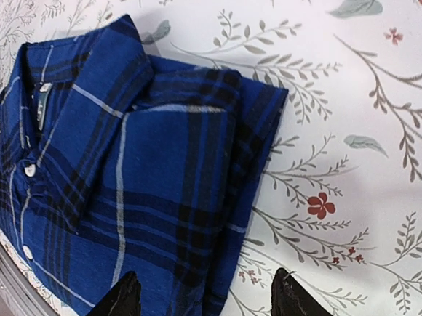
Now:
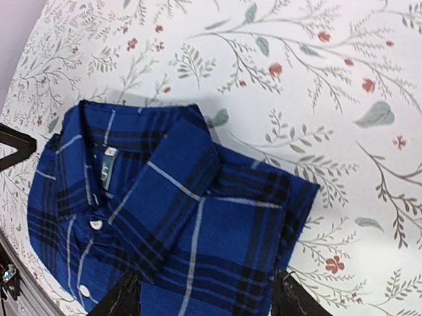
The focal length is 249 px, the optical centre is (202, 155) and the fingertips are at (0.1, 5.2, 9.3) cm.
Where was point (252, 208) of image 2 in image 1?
[183, 115]
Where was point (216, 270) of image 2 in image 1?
[150, 213]
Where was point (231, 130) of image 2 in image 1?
[174, 41]
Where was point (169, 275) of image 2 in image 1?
[98, 223]
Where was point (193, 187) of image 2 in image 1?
[115, 103]
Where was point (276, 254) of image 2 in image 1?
[225, 184]
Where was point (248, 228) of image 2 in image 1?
[182, 147]
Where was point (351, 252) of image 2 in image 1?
[342, 187]
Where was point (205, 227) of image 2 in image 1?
[129, 152]
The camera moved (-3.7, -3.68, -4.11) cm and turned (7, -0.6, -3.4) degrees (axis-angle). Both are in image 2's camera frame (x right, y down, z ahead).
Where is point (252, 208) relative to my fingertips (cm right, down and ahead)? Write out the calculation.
Match in image 1: (183, 115)
Lens distortion: small
With the camera's turn undone = (183, 115) rotated by (-7, 0.6, 3.4) degrees = (187, 145)
Shift in x = 187 - 252 = -65 px
Pixels from centre = 187 - 202 = -15 px
Depth = (focal length * move right - pixels from centre * move ahead) / shift = (249 * (-3.7) - (-15) * (-4.11)) / (-65) = (-921.3 - 61.65) / (-65) = -982.95 / (-65) = 15.1 cm
Right of the camera = (x - centre x) * depth / focal length = (252 - 202) * 15.1 / 249 = 3.0 cm
Down from the camera = (y - centre y) * depth / focal length = (208 - 155) * 15.1 / 249 = 3.2 cm
From the fingertips = (right, down, depth) - fingertips = (3.0, 3.2, 15.1) - (0.1, 5.2, 9.3) = (2.9, -2.0, 5.8) cm
Between the fingers? no
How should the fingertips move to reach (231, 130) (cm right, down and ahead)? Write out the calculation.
Match in image 1: (174, 41)
Lens distortion: too large to triangulate
Depth: about 20.1 cm
Right of the camera = (x - centre x) * depth / focal length = (231 - 202) * 20.1 / 249 = 2.3 cm
Down from the camera = (y - centre y) * depth / focal length = (130 - 155) * 20.1 / 249 = -2.0 cm
From the fingertips = (right, down, depth) - fingertips = (2.3, -2.0, 20.1) - (0.1, 5.2, 9.3) = (2.2, -7.2, 10.8) cm
Between the fingers? no
